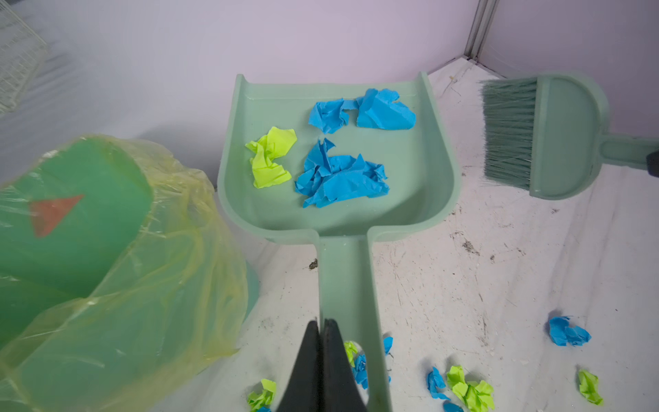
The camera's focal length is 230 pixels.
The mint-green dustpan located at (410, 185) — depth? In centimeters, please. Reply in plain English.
The estimated depth of the mint-green dustpan located at (410, 185) from the camera is 16 cm.

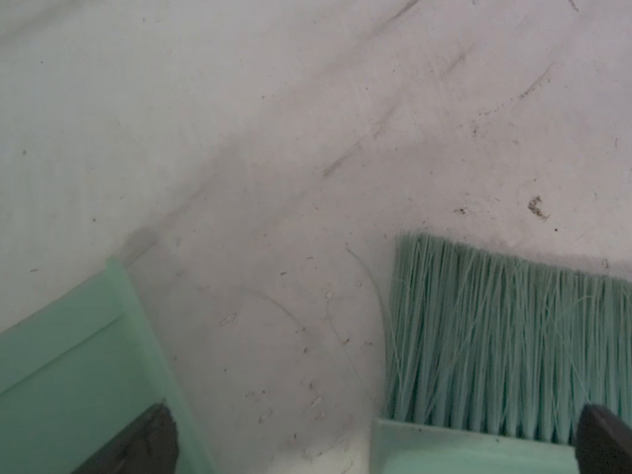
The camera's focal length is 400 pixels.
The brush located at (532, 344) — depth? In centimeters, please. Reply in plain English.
The estimated depth of the brush located at (532, 344) from the camera is 15 cm.

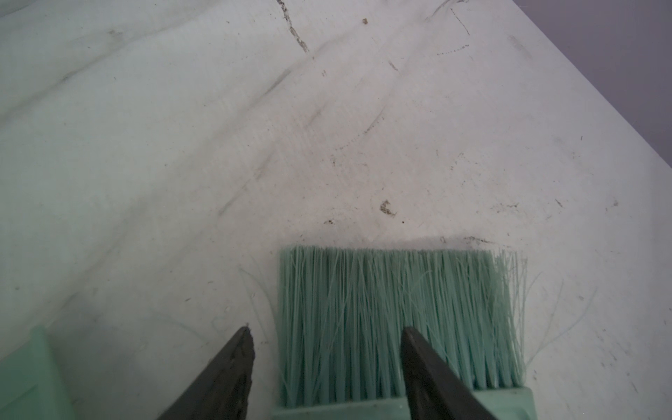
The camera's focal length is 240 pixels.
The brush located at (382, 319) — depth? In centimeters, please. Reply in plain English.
The estimated depth of the brush located at (382, 319) from the camera is 11 cm.

